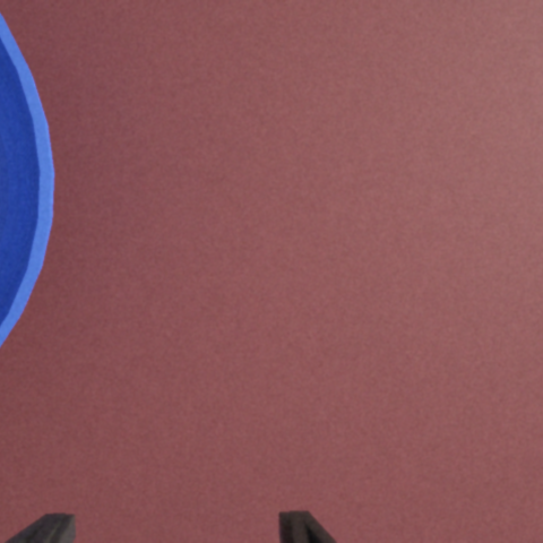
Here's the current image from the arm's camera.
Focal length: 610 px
For a straight-on approach to point (59, 272), shift the end effector 52 mm left and 40 mm up.
Along the gripper's own axes, point (378, 61) is offset from the fingertips by 60 mm right, 113 mm up and 103 mm forward.
The lateral shift required before the jaws line up with point (112, 382) is 35 mm left.
The forward distance from the fingertips along the gripper's axis to point (59, 272) is 99 mm.
Measured along the approach axis, the fingertips are short of point (112, 382) by 99 mm.
